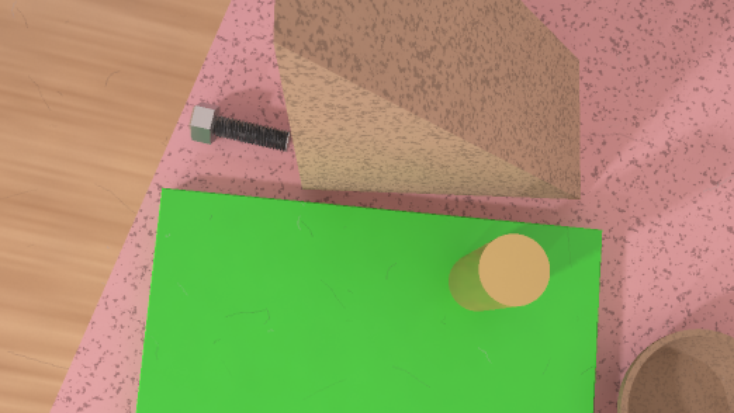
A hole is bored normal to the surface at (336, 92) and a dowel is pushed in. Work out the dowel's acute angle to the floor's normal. ~90 deg.
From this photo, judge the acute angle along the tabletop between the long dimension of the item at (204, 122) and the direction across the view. ~12 deg.
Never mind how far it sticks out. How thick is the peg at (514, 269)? ~0.8 inches.
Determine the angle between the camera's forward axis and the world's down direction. ~11 deg.
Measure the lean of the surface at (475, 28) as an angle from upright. ~40 deg.
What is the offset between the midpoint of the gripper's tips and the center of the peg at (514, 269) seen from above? ~2.5 inches.
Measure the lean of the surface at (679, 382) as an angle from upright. ~90 deg.
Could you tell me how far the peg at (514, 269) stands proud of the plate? ~1.9 inches.
